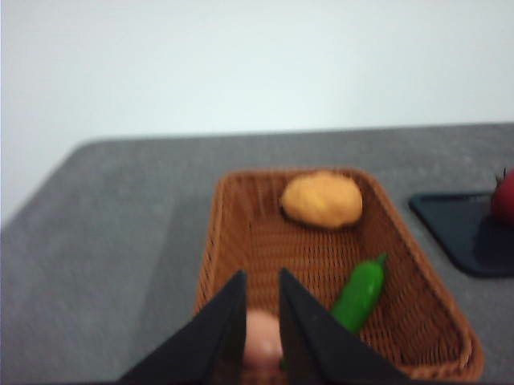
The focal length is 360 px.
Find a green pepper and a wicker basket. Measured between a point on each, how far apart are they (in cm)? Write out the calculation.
Green pepper: at (361, 293), depth ≈ 31.5 cm
Wicker basket: at (215, 241), depth ≈ 34.4 cm
Offset in the image plane ≈ 13.5 cm
Depth offset = 34.4 - 31.5 = 2.9 cm
Distance = √(offset in the image plane² + depth offset²) = √(13.5² + 2.9²) = 13.8 cm
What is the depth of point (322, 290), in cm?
35.8
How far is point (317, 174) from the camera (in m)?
0.431
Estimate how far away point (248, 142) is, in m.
0.707
